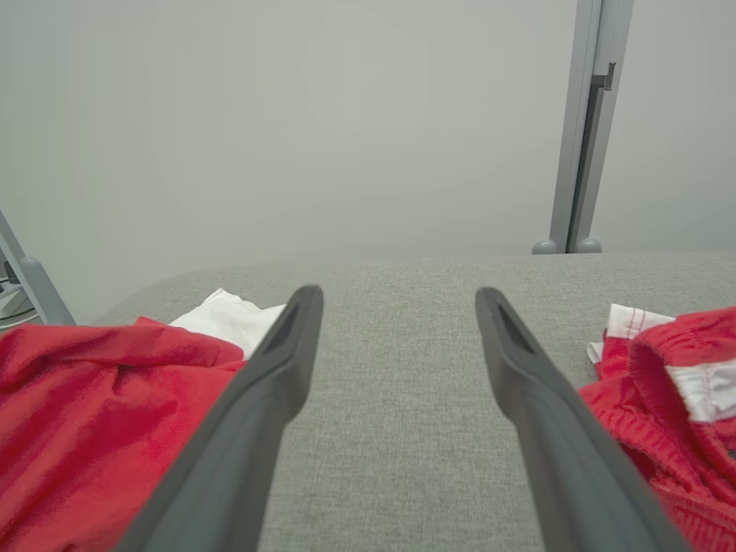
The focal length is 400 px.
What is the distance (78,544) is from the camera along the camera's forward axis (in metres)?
0.168

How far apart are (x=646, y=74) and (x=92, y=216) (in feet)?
2.937

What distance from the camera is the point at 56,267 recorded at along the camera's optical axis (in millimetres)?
813

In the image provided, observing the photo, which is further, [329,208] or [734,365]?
[329,208]

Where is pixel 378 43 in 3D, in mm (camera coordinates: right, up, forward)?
(14, 306, 520)

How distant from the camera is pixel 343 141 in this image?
1.948 ft

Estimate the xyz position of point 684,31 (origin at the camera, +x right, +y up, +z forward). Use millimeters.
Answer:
(396, 309, 444)

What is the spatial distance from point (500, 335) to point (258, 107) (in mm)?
597

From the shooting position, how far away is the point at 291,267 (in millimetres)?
414

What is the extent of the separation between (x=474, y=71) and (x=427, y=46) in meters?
0.071

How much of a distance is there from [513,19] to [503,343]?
1.780 ft

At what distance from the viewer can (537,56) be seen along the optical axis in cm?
49.3

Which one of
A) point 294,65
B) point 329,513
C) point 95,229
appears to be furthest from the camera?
point 95,229

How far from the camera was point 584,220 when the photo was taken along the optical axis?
1.962ft

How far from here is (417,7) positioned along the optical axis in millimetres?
490

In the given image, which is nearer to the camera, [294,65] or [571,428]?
[571,428]

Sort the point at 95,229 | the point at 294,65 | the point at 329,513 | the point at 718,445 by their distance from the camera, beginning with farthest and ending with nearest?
the point at 95,229 > the point at 294,65 > the point at 329,513 > the point at 718,445

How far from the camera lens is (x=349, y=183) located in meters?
0.627

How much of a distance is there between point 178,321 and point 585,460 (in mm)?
332

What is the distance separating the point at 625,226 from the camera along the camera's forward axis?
0.587 m

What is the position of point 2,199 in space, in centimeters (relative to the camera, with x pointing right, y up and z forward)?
(-64.2, 13.6, 74.3)

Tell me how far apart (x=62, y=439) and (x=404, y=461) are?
0.504 ft

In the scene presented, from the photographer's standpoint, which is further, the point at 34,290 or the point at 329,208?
the point at 34,290
